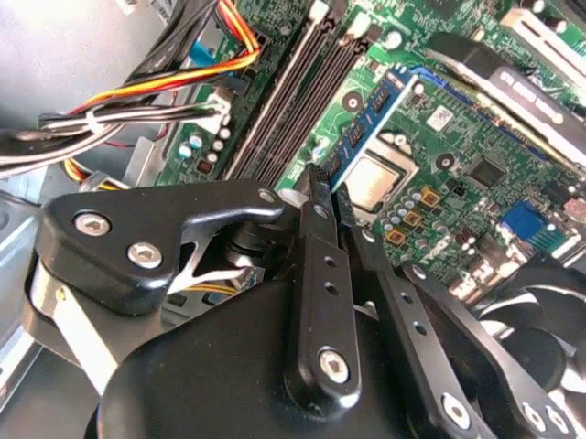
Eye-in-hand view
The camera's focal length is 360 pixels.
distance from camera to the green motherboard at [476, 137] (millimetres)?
about 227 millimetres
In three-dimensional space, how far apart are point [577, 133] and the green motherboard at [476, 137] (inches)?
about 3.0 inches
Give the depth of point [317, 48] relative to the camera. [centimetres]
about 19.0 centimetres
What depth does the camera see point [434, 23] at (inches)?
about 7.5 inches
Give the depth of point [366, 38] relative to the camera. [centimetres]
about 17.8 centimetres
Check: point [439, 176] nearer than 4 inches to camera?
no
